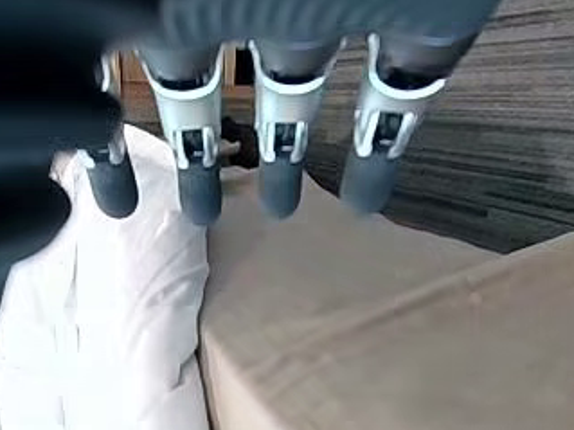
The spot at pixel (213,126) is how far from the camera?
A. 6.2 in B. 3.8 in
A.
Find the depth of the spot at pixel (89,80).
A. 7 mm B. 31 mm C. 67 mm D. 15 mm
C.
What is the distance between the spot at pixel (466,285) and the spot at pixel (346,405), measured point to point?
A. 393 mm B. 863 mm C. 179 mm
C.
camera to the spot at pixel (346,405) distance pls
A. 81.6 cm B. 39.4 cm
B.
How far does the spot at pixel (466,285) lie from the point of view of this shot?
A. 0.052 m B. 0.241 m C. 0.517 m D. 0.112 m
C.
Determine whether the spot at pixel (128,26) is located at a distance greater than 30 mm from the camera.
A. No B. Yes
B.
